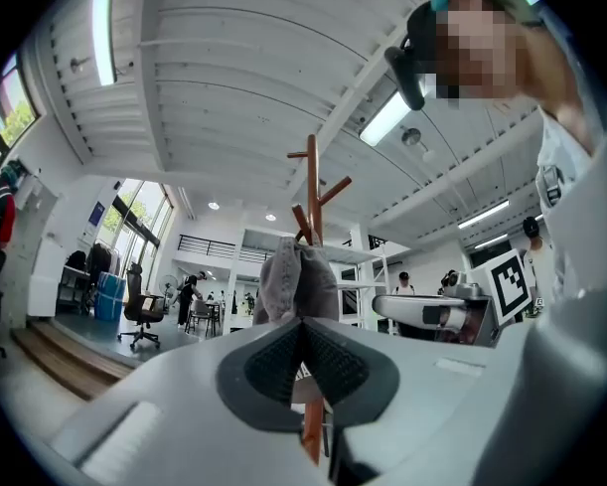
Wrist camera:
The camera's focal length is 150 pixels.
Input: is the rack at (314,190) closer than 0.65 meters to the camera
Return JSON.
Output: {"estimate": true}
